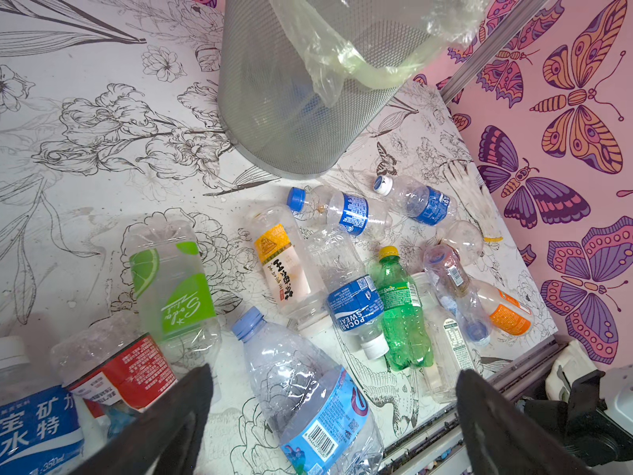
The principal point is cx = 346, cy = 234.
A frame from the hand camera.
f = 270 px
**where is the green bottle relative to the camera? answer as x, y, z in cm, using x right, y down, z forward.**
[8.9, 11.9, 34.1]

